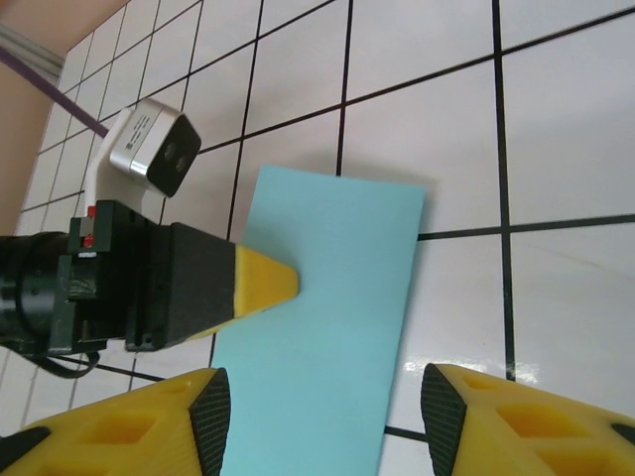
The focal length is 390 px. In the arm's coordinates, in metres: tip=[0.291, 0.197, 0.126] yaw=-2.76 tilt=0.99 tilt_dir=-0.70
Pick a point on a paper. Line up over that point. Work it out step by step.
Paper: at (310, 362)
Spot straight below the gripper: (471, 387)
Offset right in the picture ≈ -0.083 m
Offset up in the picture ≈ 0.016 m
Picture right, in the arm's axes = (cos(yaw), sin(yaw)) = (cos(-2.76), sin(-2.76)) = (-0.928, -0.372)
Picture up, in the arm's axes = (-sin(yaw), cos(yaw)) = (0.372, -0.928)
Move = offset right * picture right + offset up * picture up = -0.083 * (-0.928, -0.372) + 0.016 * (0.372, -0.928) = (0.083, 0.016) m
Goal = tip + move = (0.291, 0.197) + (0.083, 0.016) = (0.374, 0.213) m
Length of the move = sqrt(0.083^2 + 0.016^2) = 0.085 m
Lined up before the move (within 0.02 m)? 0.085 >= 0.02, so no
